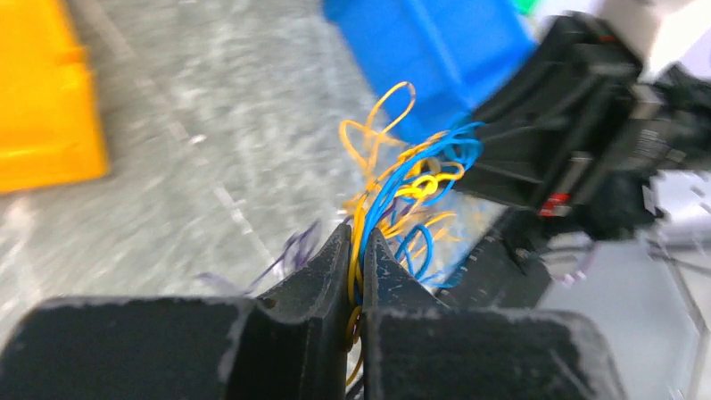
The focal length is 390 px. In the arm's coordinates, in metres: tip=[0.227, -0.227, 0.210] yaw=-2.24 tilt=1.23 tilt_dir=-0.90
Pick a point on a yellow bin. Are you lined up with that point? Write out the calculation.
Yellow bin: at (53, 154)
Spot straight below the gripper: (233, 262)
Offset right in the picture ~ -0.121 m
Offset up in the picture ~ 0.053 m
Picture right, in the arm's axes = (cos(yaw), sin(yaw)) = (cos(-2.24), sin(-2.24)) = (-0.620, -0.784)
Picture up, in the arm's axes = (-sin(yaw), cos(yaw)) = (0.784, -0.620)
Move = offset right * picture right + offset up * picture up = -0.121 * (-0.620, -0.784) + 0.053 * (0.784, -0.620) = (0.117, 0.062) m
Goal = tip + move = (0.227, -0.227) + (0.117, 0.062) = (0.344, -0.165) m
Length of the move = sqrt(0.117**2 + 0.062**2) = 0.132 m
Lined up (within 0.02 m)? 0.132 >= 0.02, so no
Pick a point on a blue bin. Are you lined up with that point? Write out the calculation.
Blue bin: at (429, 24)
Spot straight below the gripper: (233, 262)
Offset right in the picture ~ 0.111 m
Offset up in the picture ~ 0.199 m
Picture right, in the arm's axes = (cos(yaw), sin(yaw)) = (cos(-2.24), sin(-2.24)) = (-0.620, -0.784)
Picture up, in the arm's axes = (-sin(yaw), cos(yaw)) = (0.784, -0.620)
Move = offset right * picture right + offset up * picture up = 0.111 * (-0.620, -0.784) + 0.199 * (0.784, -0.620) = (0.087, -0.210) m
Goal = tip + move = (0.227, -0.227) + (0.087, -0.210) = (0.314, -0.437) m
Length of the move = sqrt(0.087**2 + (-0.210)**2) = 0.227 m
Lined up (within 0.02 m)? 0.227 >= 0.02, so no
